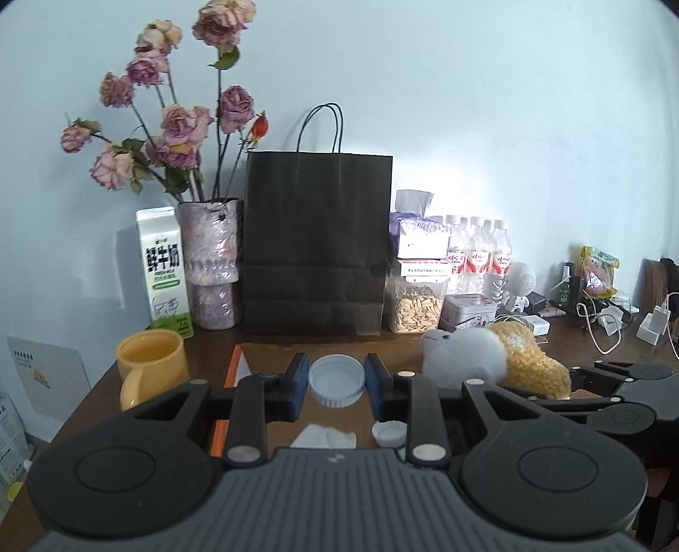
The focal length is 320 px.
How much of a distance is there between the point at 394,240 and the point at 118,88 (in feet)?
1.793

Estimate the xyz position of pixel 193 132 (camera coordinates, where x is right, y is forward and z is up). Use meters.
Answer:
(-0.208, 0.387, 0.218)

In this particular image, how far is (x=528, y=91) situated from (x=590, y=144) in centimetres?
27.2

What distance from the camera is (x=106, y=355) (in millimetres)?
686

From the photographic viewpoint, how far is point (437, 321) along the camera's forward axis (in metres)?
0.598

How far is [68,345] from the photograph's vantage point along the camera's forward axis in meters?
0.669

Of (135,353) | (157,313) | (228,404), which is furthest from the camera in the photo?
(157,313)

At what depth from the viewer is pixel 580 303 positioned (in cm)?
67.2

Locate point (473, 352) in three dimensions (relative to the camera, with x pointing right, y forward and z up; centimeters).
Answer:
(9.5, 20.4, -4.8)

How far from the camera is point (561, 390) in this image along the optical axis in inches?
7.35

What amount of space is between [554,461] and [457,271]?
63.8cm

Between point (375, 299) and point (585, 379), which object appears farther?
point (375, 299)

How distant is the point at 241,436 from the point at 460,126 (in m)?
0.719

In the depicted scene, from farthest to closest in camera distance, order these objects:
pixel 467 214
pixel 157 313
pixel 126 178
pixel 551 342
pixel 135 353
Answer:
pixel 467 214 > pixel 551 342 > pixel 157 313 > pixel 126 178 > pixel 135 353

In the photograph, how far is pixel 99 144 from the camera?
0.535m

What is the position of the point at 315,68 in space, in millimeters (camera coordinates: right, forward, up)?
(-44, 537, 437)

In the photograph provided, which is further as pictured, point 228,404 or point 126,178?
point 126,178

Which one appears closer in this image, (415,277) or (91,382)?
(415,277)

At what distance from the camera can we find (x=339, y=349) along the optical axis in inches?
15.94

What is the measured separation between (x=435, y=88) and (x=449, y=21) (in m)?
0.206

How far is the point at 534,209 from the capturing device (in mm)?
670

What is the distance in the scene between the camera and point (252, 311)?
568mm

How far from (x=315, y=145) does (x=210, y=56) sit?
31.4 cm
